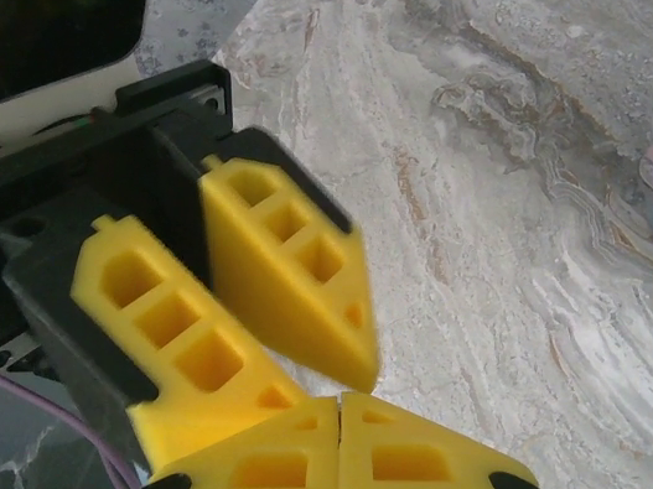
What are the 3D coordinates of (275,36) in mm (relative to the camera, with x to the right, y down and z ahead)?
(-56, -231, 531)

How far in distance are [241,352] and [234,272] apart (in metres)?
0.035

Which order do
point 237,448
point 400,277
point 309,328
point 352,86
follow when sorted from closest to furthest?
point 237,448
point 309,328
point 400,277
point 352,86

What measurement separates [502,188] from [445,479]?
0.303 m

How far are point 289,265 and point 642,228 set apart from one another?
0.866 ft

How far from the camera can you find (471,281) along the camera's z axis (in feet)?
1.092

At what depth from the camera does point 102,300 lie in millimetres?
93

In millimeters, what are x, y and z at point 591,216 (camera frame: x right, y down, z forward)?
(168, -18, 302)

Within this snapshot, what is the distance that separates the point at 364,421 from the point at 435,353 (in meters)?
0.265

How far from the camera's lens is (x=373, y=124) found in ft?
1.377

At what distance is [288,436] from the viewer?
75mm

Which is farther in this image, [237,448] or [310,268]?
[310,268]

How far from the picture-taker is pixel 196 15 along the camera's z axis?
0.613 metres

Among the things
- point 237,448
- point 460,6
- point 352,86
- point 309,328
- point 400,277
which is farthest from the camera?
point 352,86

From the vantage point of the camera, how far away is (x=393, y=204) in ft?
1.265

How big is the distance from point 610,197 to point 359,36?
277mm

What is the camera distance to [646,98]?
30.4 centimetres

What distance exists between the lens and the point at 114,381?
0.281 feet

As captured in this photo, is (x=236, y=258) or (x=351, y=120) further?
(x=351, y=120)

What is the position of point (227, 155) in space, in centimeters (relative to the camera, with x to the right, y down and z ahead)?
(-2.5, -2.3, 12.4)

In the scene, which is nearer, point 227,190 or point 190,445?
point 190,445

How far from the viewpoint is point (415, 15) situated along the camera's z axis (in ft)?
1.411

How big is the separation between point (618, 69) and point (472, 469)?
34.4 centimetres
